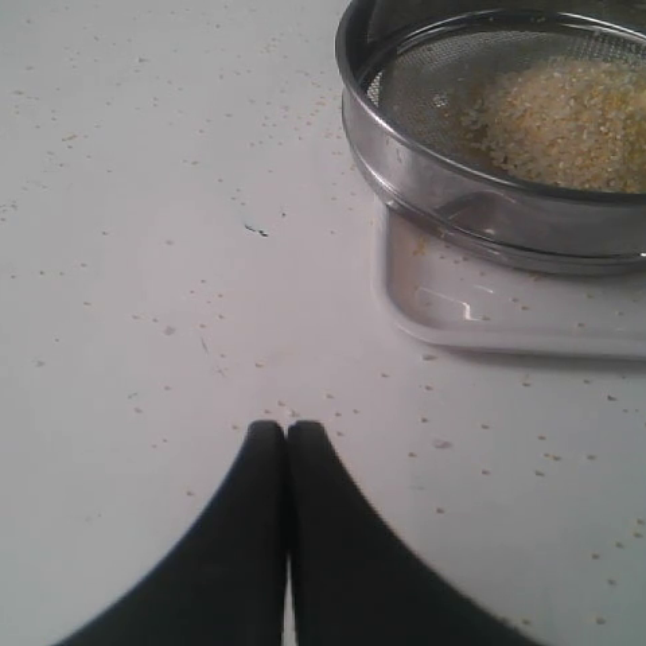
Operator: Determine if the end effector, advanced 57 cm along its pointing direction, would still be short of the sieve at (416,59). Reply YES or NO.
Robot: NO
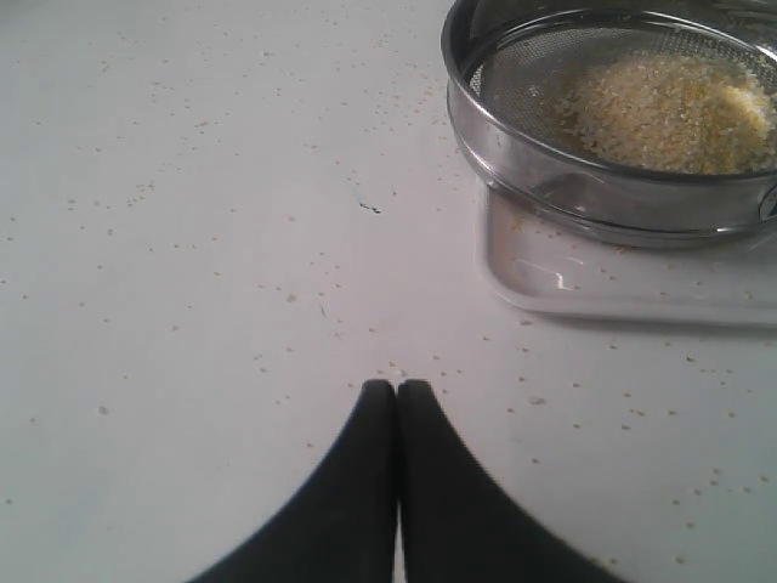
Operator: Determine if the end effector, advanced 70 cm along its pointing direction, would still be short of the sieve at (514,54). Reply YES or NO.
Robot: NO
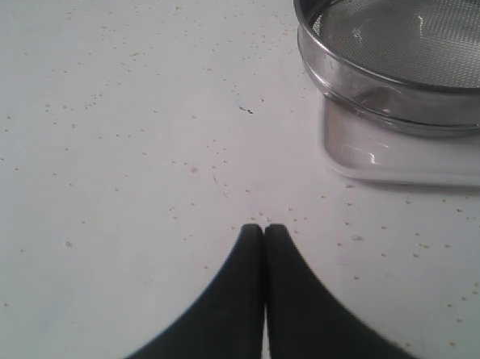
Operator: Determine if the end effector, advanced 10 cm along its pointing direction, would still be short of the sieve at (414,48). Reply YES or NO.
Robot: YES
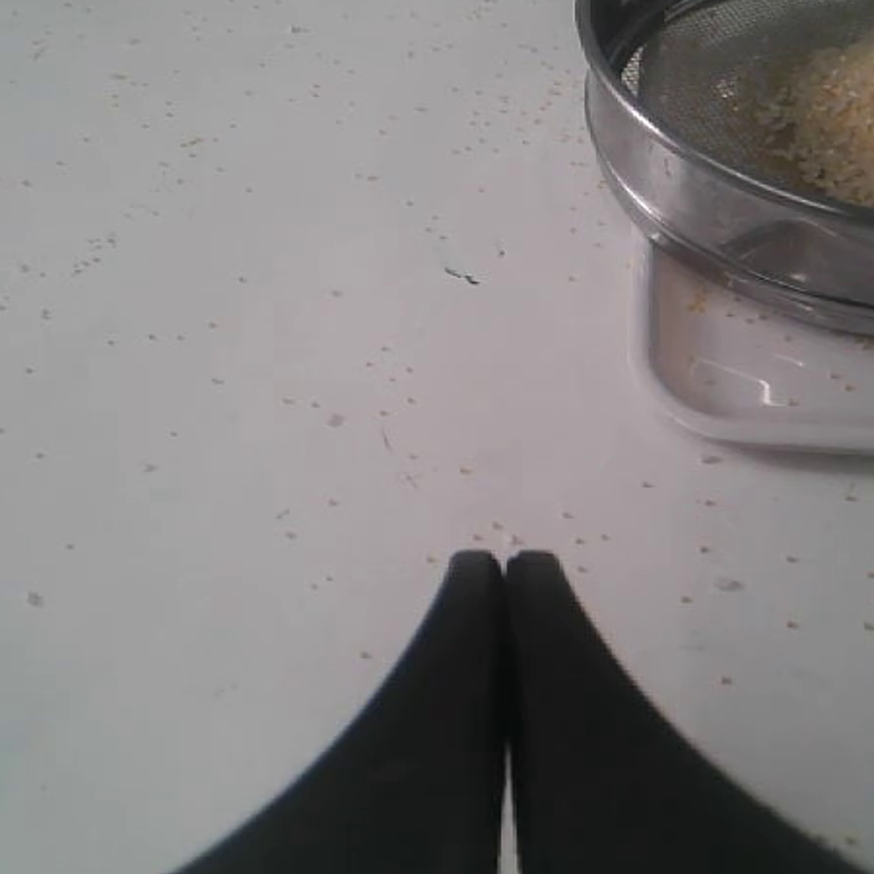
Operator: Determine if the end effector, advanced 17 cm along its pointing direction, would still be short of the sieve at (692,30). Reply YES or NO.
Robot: YES
